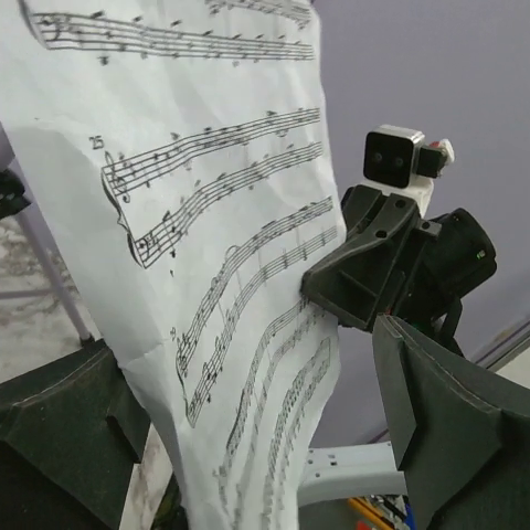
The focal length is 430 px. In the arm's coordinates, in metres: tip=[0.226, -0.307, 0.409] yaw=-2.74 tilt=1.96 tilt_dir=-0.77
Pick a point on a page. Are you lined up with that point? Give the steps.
Page: at (209, 244)
Going straight down, the gripper lands at: (226, 366)
Gap right in the picture ≈ -0.033 m
Gap up in the picture ≈ 0.002 m
Picture right, in the arm's axes = (cos(yaw), sin(yaw)) = (cos(-2.74), sin(-2.74)) = (-0.920, -0.391)
Picture up, in the arm's axes = (-sin(yaw), cos(yaw)) = (0.391, -0.920)
Move = gap right × picture right + gap up × picture up = -0.033 × (-0.920, -0.391) + 0.002 × (0.391, -0.920) = (0.031, 0.011) m
Goal = tip + move = (0.226, -0.307) + (0.031, 0.011) = (0.257, -0.296) m
Distance to move = √(0.031² + 0.011²) = 0.033 m
Lined up (within 0.02 m)? 0.033 ≥ 0.02, so no
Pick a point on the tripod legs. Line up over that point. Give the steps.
Tripod legs: at (32, 232)
Going straight down, the gripper lands at: (226, 366)
Gap right in the picture ≈ -0.161 m
Gap up in the picture ≈ 0.300 m
Picture right, in the arm's axes = (cos(yaw), sin(yaw)) = (cos(-2.74), sin(-2.74)) = (-0.920, -0.391)
Picture up, in the arm's axes = (-sin(yaw), cos(yaw)) = (0.391, -0.920)
Move = gap right × picture right + gap up × picture up = -0.161 × (-0.920, -0.391) + 0.300 × (0.391, -0.920) = (0.265, -0.213) m
Goal = tip + move = (0.226, -0.307) + (0.265, -0.213) = (0.491, -0.520) m
Distance to move = √(0.265² + (-0.213)²) = 0.340 m
Already lined up (within 0.02 m)? 0.340 ≥ 0.02, so no
